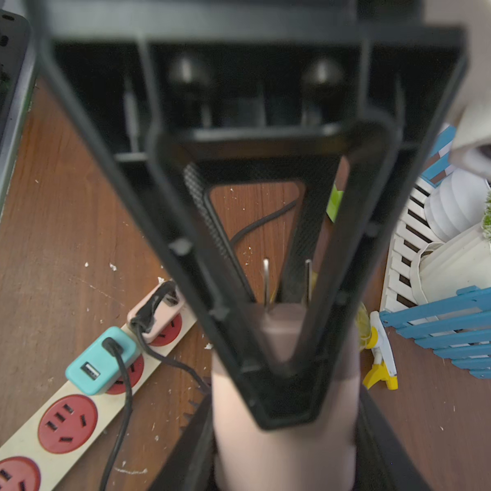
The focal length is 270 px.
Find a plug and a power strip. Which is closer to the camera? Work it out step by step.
Plug: at (92, 372), depth ≈ 19.2 cm
Power strip: at (70, 420), depth ≈ 21.7 cm
Compare the depths: 19.2 < 21.7
Closer: plug
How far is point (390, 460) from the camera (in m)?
0.06
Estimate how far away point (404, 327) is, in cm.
38.6
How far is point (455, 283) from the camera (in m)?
0.35
